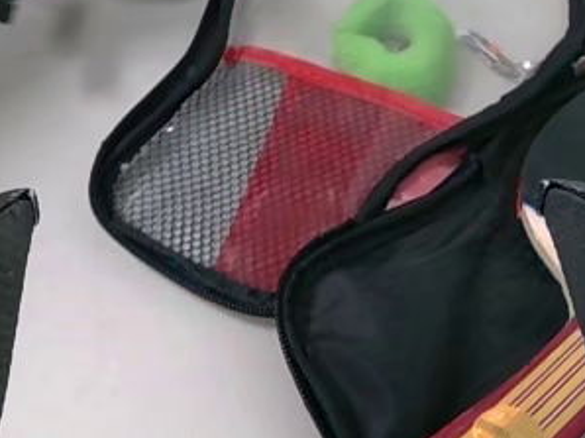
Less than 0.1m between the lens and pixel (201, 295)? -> no
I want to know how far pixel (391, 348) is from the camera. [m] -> 0.262m
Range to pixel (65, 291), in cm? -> 29.1cm
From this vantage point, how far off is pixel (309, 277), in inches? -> 10.8in
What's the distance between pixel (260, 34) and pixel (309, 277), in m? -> 0.151m
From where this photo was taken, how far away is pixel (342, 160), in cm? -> 31.6cm
